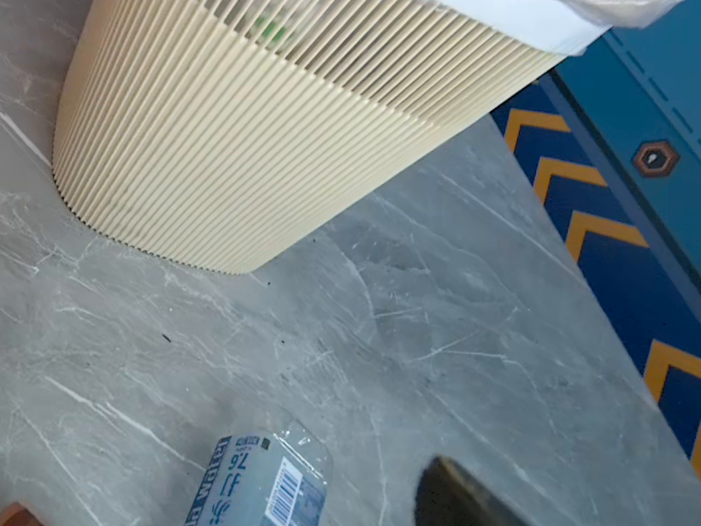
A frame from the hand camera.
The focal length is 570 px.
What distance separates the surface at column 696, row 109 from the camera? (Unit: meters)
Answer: 0.831 m, roughly.
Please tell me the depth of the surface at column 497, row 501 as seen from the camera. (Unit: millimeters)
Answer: That's 97 mm.
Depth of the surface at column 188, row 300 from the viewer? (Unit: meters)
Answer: Looks like 0.414 m.
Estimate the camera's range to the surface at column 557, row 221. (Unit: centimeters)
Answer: 92.9 cm or so.
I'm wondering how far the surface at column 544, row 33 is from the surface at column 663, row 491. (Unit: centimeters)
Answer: It comes to 53.8 cm.
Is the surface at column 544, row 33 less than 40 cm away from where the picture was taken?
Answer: Yes
